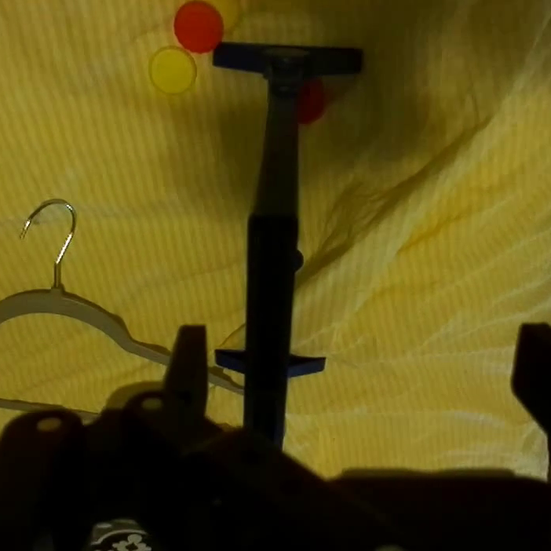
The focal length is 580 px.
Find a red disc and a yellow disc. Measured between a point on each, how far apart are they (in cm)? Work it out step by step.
Red disc: at (199, 20), depth: about 37.3 cm
Yellow disc: at (171, 65), depth: about 38.7 cm
Gap in the image plane: about 3.2 cm
Depth gap = 38.7 - 37.3 = 1.4 cm
Straight-line distance = sqrt(gap in the image plane^2 + depth gap^2) = sqrt(3.2^2 + 1.4^2) = 3.5 cm
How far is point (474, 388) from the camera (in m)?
0.552
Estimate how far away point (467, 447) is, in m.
0.595
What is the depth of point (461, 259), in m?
0.468
